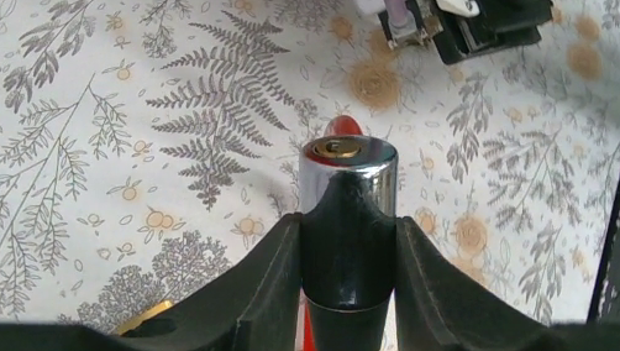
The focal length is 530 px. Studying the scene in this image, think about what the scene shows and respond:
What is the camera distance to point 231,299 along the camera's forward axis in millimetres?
89

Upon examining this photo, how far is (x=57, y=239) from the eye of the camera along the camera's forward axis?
346mm

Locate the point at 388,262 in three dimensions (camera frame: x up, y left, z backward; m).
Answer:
(-0.022, -0.020, -0.134)

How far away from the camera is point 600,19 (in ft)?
1.652

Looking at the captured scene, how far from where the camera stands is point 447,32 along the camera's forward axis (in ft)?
1.042

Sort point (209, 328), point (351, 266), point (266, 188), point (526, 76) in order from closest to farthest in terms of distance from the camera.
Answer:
point (209, 328) → point (351, 266) → point (266, 188) → point (526, 76)

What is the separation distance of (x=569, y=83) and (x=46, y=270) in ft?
1.464

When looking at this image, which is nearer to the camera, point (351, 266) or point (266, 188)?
point (351, 266)

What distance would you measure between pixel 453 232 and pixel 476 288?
0.322m

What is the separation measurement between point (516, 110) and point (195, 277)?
0.298 metres

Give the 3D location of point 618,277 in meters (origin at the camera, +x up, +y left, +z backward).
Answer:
(-0.085, -0.255, -0.419)

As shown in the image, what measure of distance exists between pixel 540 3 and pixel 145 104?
0.915 ft

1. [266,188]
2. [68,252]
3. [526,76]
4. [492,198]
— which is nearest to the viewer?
[68,252]

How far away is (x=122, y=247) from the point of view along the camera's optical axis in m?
0.353

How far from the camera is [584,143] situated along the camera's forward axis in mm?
454

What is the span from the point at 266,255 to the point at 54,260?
0.907ft

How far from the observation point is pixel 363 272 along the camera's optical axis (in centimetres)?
13.1

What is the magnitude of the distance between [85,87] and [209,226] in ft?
0.426

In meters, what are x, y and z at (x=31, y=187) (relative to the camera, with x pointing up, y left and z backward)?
(-0.007, 0.175, -0.352)

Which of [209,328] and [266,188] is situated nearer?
[209,328]

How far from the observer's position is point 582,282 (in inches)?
16.25

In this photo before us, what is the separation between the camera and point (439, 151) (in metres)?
0.421

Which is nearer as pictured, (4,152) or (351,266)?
(351,266)
